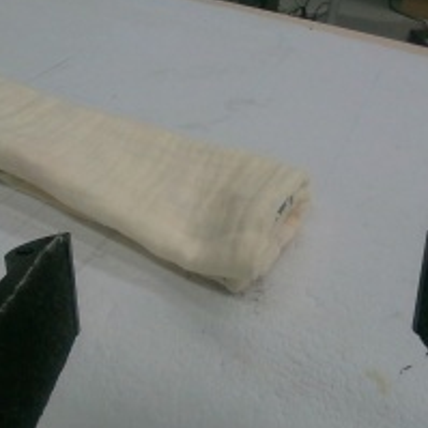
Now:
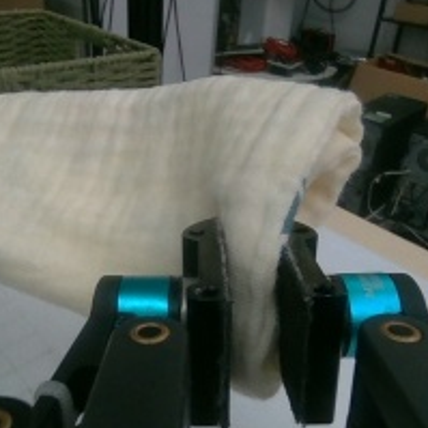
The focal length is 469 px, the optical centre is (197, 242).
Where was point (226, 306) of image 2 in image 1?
on the gripper
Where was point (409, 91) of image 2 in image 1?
out of view
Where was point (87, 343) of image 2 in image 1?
on the gripper
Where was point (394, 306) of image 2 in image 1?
on the gripper
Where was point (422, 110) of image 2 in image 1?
out of view
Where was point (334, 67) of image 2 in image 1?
out of view
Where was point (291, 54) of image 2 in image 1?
out of view
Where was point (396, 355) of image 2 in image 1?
on the gripper
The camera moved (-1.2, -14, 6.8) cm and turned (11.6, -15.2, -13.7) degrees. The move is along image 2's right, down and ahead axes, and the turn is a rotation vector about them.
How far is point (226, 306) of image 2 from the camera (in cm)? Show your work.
Same point in image 1: it moves with the camera, so can't triangulate
Estimated depth ≈ 7.8 cm
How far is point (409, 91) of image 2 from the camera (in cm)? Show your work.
Same point in image 1: out of view, so can't triangulate
Estimated depth ≈ 237.5 cm
